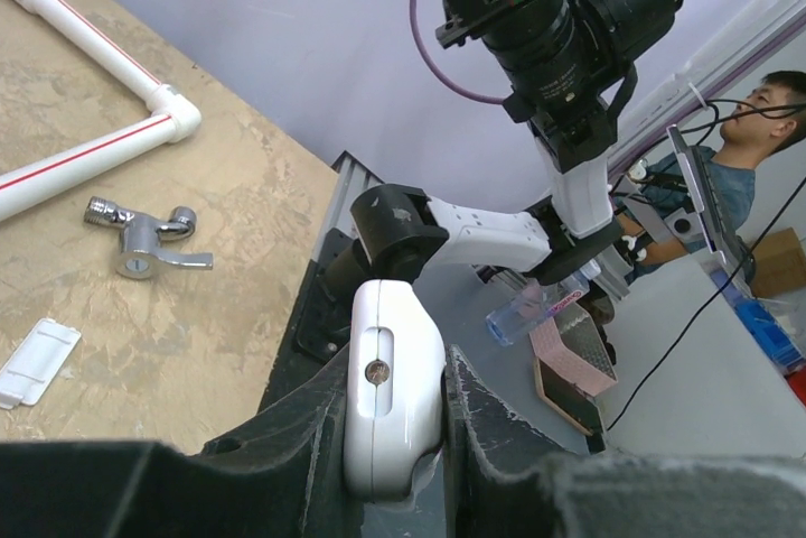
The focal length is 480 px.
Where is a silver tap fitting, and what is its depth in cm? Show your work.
Position in the image: (142, 258)
Edge pixels: (144, 278), (151, 217)
Apparent span = √((151 - 144)² + (278 - 217)²) = 61 px
Real span ≈ 4.9 cm
Distance = focal length · real span / apparent span = 480 · 4.9 / 61 = 38.6 cm
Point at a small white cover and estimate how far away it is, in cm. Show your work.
Position in the image: (17, 387)
Edge pixels: (2, 407), (63, 326)
Apparent span = √((63 - 2)² + (407 - 326)²) = 101 px
Real span ≈ 5.8 cm
Distance = focal length · real span / apparent span = 480 · 5.8 / 101 = 27.6 cm
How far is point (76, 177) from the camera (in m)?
0.36
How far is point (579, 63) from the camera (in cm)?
34.1
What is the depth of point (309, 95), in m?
0.69
